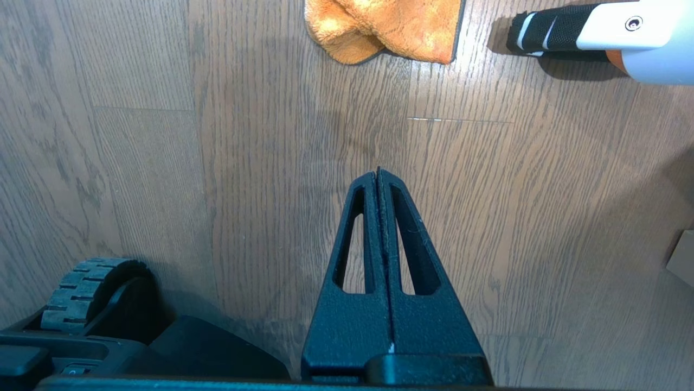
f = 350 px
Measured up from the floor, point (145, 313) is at 4.3 cm.
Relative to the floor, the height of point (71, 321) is 12.8 cm.
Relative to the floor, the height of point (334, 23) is 6.0 cm.
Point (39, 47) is 0.0 cm above the floor.
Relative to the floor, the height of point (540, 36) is 8.2 cm.
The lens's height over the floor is 42.2 cm.
